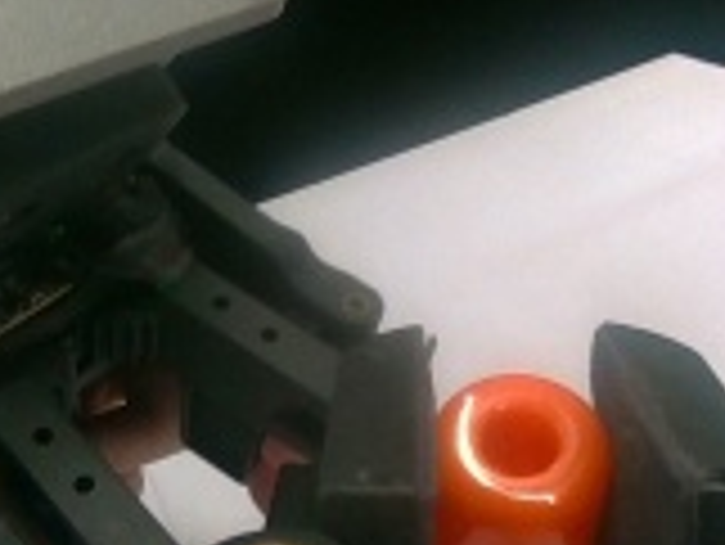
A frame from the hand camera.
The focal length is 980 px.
The image puts point 128,533 at a depth of 0.139 metres.
Out of point 646,38 and point 398,542, the one further from the camera is point 646,38.
The estimated distance from point 173,6 to point 646,38 is 0.860 metres.
The nearer to the camera, of point 173,6 and point 141,371, is point 173,6.
The camera sees point 150,240 at a depth of 0.165 metres.
The scene depth at point 137,362 is 0.182 metres.
